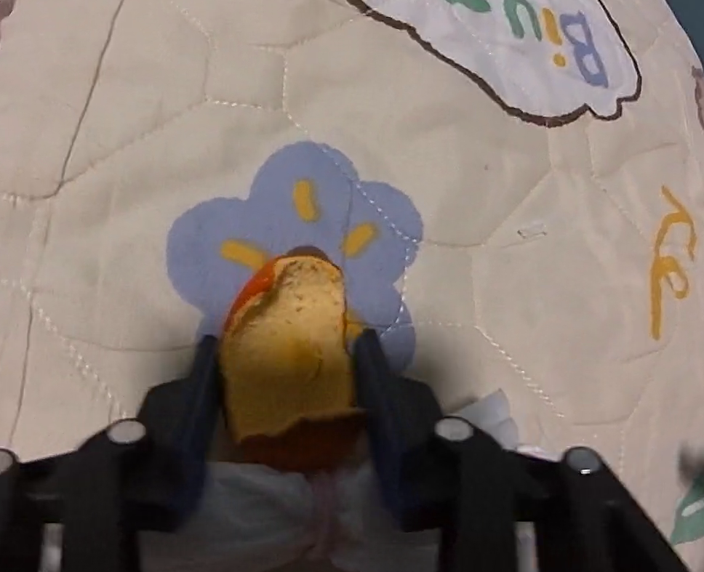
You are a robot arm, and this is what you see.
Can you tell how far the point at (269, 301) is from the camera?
The point at (269, 301) sits about 4.4 inches away.
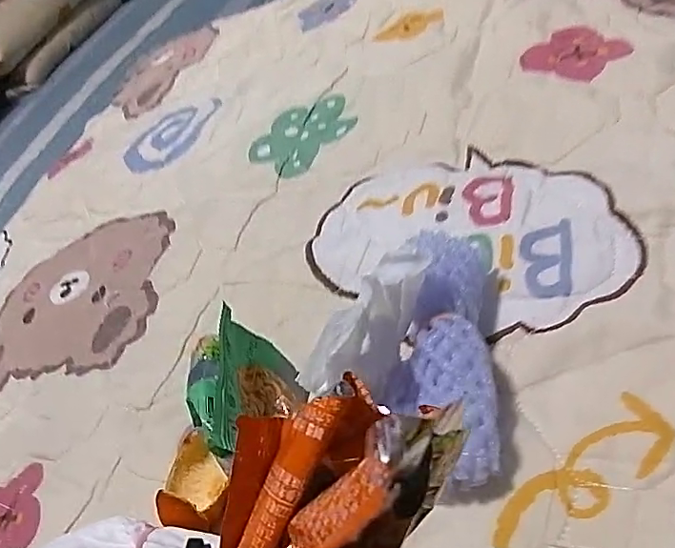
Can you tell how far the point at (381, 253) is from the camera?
The point at (381, 253) sits about 13.4 inches away.
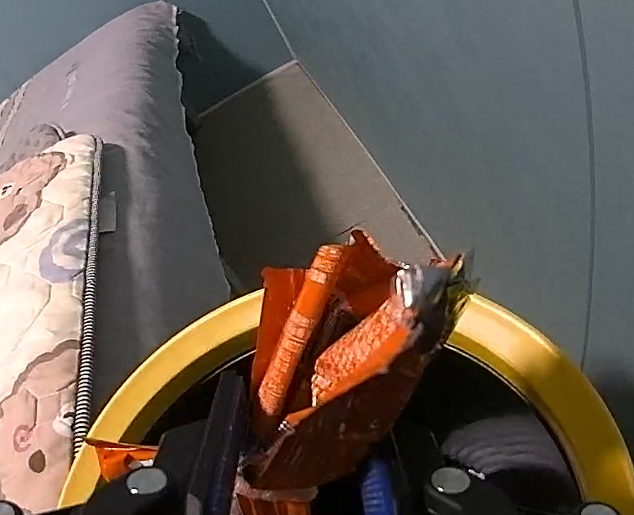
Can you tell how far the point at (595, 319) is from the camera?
The point at (595, 319) sits about 13.1 inches away.
